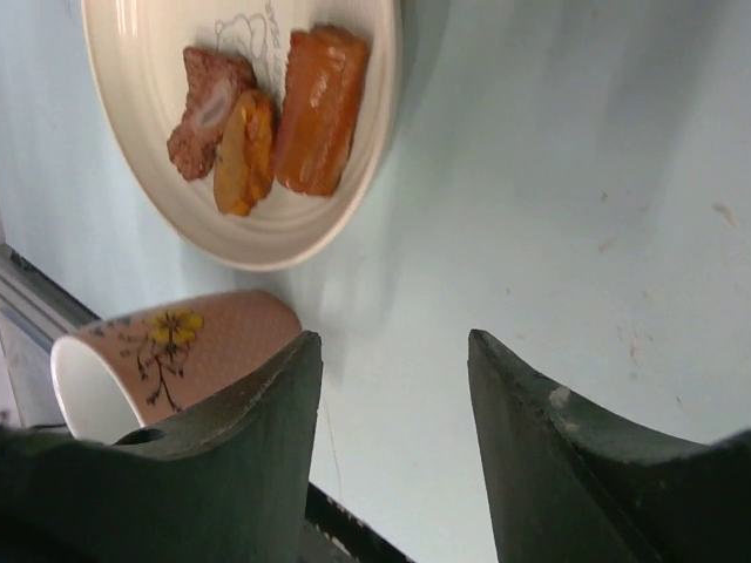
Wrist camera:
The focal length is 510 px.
[INFO] fingertip-to-plate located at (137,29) lateral offset: 138 millimetres left.
[INFO] Euclidean distance to the mug from fingertips: 118 millimetres.
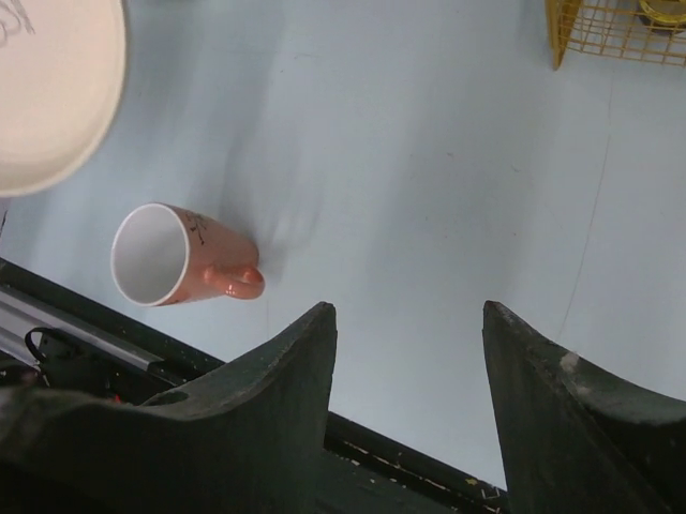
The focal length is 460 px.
[INFO] fingertip-to-cream plate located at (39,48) lateral offset: 209 millimetres left.
[INFO] Euclidean distance to the mug from fingertips: 260 millimetres.
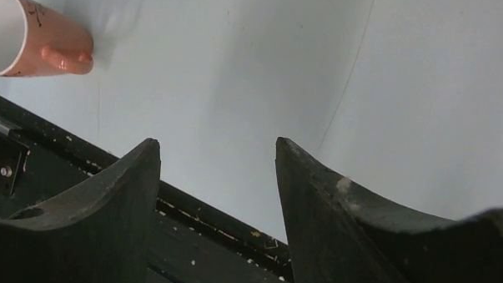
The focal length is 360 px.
[INFO] fingertip-to-mug lateral offset: 175 millimetres left.
